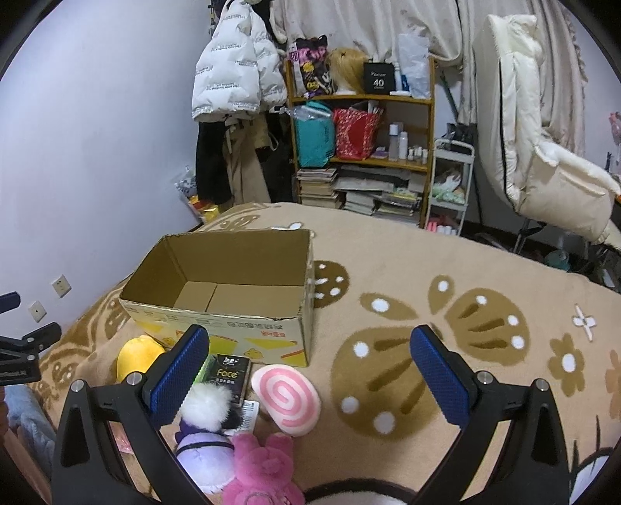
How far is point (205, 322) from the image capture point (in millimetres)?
230

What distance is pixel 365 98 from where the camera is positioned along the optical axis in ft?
2.953

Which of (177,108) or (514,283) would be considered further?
(177,108)

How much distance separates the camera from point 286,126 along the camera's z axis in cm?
122.0

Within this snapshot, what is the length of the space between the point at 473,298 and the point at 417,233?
8.88 inches

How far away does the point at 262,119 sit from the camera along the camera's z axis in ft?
3.605

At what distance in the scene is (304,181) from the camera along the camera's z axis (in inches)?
48.02

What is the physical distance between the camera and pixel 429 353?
84 mm

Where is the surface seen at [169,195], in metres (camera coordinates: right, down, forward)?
(-0.801, -0.354, 1.167)

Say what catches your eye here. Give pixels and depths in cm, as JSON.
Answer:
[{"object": "yellow plush", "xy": [137, 355], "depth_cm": 23.1}, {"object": "white duck plush", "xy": [205, 404], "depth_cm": 18.7}, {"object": "white cart", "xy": [450, 186], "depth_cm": 95.8}, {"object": "pink swirl roll plush", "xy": [287, 400], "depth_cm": 20.2}, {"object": "wooden shelf", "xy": [388, 164], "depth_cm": 102.9}]

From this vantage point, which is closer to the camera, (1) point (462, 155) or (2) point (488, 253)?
(2) point (488, 253)

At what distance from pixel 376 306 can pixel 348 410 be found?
0.543 ft

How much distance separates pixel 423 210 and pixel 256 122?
0.966 meters

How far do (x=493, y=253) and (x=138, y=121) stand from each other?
1.539 meters

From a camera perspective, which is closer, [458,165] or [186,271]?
[186,271]

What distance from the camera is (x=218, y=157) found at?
1067 millimetres

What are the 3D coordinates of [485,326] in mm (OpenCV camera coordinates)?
(271, 105, 286)

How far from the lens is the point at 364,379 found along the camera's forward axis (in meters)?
0.261
